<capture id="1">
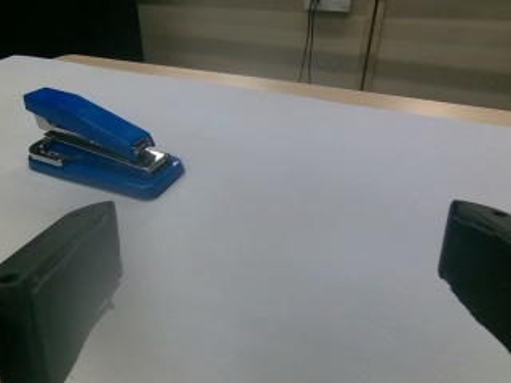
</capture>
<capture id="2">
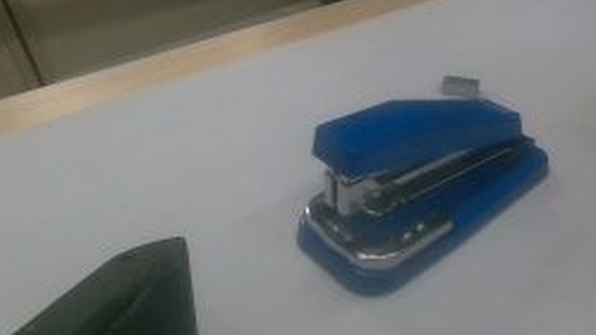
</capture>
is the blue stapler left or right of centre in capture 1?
Left
